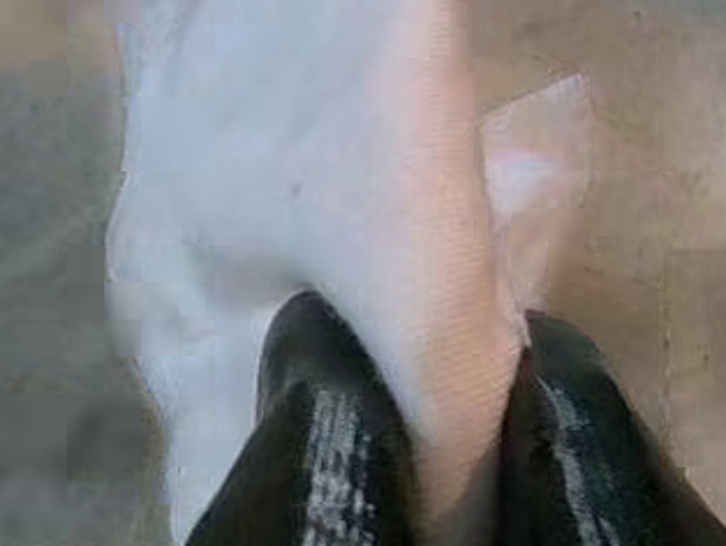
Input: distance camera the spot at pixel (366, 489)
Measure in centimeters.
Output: approximately 6.4 centimeters
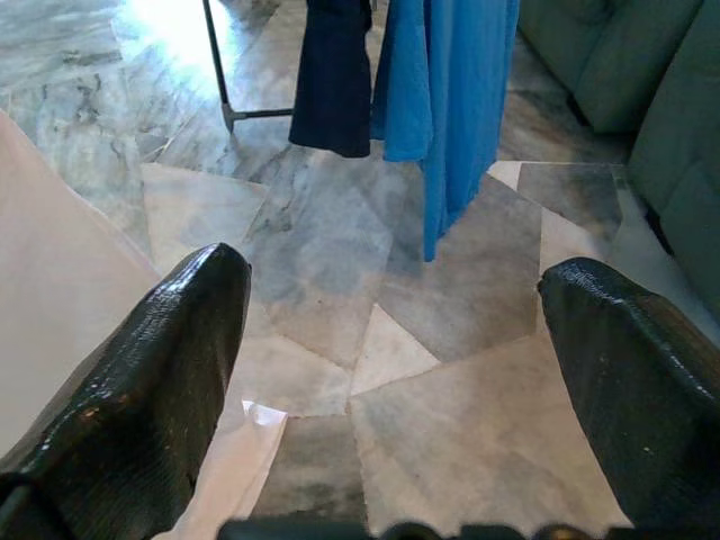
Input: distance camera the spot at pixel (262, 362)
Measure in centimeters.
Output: approximately 81.3 centimeters
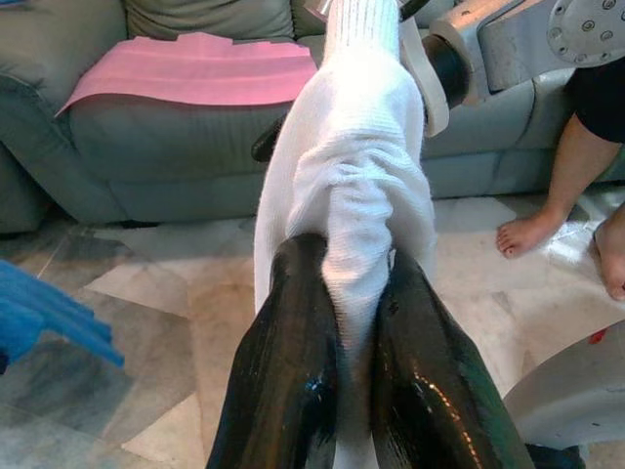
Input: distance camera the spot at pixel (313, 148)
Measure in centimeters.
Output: approximately 7.9 centimeters
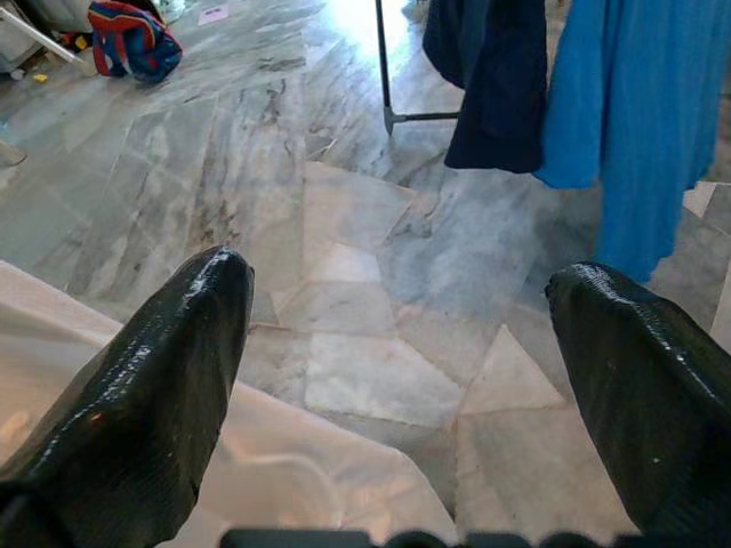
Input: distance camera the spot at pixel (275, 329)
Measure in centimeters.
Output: approximately 95.4 centimeters
